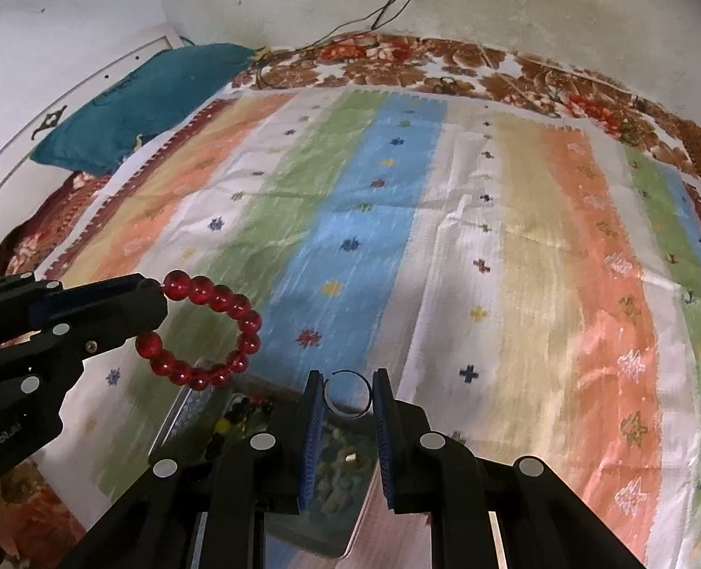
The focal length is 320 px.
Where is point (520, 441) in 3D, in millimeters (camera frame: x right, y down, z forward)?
(132, 119, 202)

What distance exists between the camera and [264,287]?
1.068 feet

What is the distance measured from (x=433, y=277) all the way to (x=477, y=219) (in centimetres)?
10.3

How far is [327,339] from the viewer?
0.283 meters

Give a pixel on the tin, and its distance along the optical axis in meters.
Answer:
[182,413], 0.194 meters

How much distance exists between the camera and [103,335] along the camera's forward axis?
0.294ft

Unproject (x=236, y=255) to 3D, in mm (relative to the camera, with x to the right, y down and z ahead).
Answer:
(-132, -35, 357)

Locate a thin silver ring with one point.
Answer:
(347, 395)

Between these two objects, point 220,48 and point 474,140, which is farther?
point 220,48

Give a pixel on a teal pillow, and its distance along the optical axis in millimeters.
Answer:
(145,100), 599 millimeters

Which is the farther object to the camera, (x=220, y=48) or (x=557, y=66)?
(x=220, y=48)

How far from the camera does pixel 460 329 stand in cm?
26.9

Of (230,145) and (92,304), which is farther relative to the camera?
(230,145)

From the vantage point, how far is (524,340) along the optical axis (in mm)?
256

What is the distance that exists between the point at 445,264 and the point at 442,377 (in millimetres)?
119

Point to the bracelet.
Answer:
[213, 330]

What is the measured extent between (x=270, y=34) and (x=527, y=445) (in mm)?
1205

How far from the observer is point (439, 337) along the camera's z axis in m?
0.268

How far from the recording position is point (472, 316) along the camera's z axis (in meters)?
0.275

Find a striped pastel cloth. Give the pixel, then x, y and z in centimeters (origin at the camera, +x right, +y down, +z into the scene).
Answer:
(458, 225), at (12.1, -6.7, 34.2)

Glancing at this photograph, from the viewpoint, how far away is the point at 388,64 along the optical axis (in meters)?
0.699
